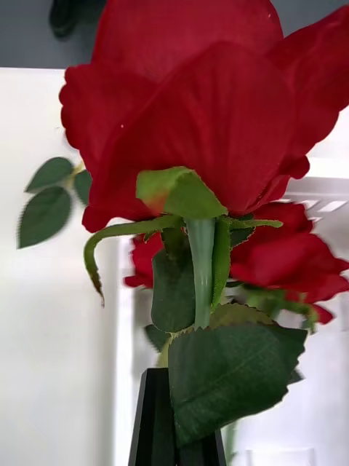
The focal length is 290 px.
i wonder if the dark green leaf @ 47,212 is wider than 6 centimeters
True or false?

false

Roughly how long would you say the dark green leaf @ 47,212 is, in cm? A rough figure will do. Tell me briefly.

Maybe 7 centimeters.

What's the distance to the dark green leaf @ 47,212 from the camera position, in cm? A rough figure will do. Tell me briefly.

About 30 centimeters.

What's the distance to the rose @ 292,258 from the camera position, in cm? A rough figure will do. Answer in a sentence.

It's roughly 22 centimeters from the lens.

